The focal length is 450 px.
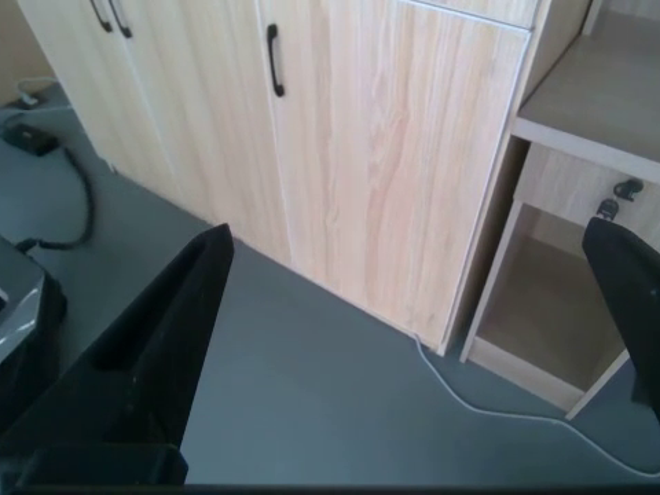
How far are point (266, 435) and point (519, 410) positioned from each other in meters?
0.54

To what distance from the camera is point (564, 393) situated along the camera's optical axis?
0.89 m

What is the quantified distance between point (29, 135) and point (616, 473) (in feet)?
5.89

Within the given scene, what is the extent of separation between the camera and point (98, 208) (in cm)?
129.6

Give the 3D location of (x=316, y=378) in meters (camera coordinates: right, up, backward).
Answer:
(-0.028, -0.294, -0.996)

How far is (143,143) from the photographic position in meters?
1.14

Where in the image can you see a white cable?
(502, 414)

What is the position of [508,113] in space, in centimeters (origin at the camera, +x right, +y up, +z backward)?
(23.1, 17.3, -56.6)

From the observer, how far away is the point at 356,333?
1.05m

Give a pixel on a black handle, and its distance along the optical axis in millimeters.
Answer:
[274, 61], 732 millimeters

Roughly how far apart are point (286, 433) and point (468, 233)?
1.825ft

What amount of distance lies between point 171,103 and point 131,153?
11.95 inches

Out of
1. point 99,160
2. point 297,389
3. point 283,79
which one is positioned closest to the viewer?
point 283,79

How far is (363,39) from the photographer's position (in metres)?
0.62

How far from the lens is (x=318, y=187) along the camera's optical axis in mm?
861

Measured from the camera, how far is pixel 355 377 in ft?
3.26

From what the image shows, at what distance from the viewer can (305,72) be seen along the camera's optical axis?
27.92 inches

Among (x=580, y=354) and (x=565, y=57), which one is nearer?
(x=565, y=57)

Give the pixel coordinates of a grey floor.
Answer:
[323, 399]

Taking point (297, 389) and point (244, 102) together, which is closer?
point (244, 102)
